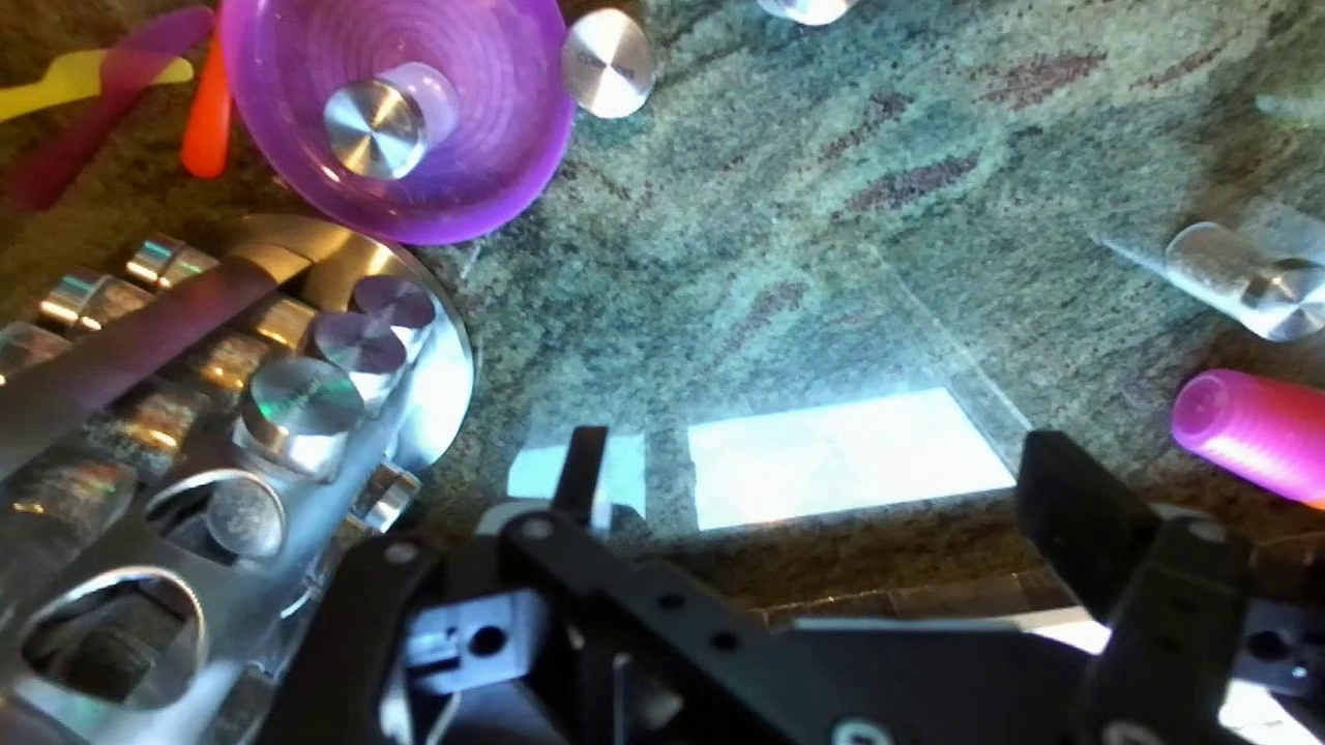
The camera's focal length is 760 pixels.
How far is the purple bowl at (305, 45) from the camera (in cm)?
42.1
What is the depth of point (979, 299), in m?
0.502
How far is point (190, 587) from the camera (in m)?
0.246
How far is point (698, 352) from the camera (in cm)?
51.4
